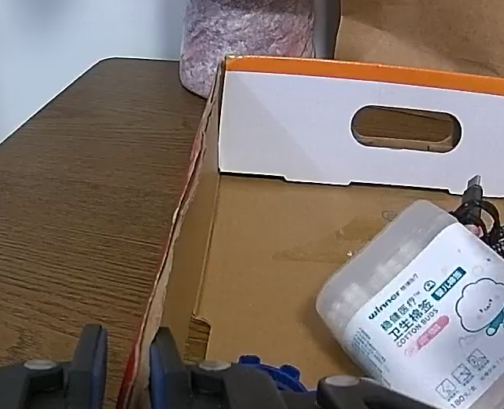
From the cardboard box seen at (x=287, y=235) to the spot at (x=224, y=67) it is 10.2 centimetres.
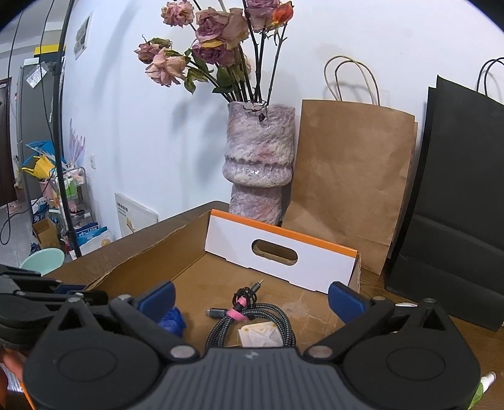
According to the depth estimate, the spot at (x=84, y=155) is 130.8 centimetres from the camera.
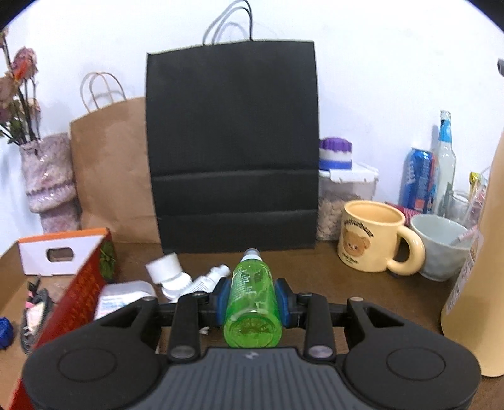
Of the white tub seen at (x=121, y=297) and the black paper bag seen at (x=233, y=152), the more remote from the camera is the black paper bag.
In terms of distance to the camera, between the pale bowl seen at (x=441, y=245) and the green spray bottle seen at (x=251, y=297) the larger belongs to the pale bowl.
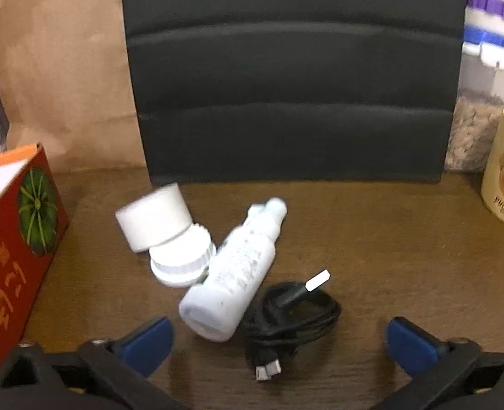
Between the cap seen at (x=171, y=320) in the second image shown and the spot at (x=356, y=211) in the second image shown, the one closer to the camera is the cap seen at (x=171, y=320) in the second image shown.
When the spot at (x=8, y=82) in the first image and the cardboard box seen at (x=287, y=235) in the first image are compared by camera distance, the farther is the spot at (x=8, y=82) in the first image.
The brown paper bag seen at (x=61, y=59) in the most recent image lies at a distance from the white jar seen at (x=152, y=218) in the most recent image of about 22.0 centimetres.
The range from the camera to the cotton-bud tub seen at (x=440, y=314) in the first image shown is 20.0 centimetres.
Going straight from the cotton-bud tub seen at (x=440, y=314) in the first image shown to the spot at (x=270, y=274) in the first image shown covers 10.5 centimetres.
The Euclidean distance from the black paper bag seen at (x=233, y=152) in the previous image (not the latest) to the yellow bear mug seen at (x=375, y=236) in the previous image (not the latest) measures 23.1 centimetres.
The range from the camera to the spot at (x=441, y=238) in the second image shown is 25.3 centimetres.
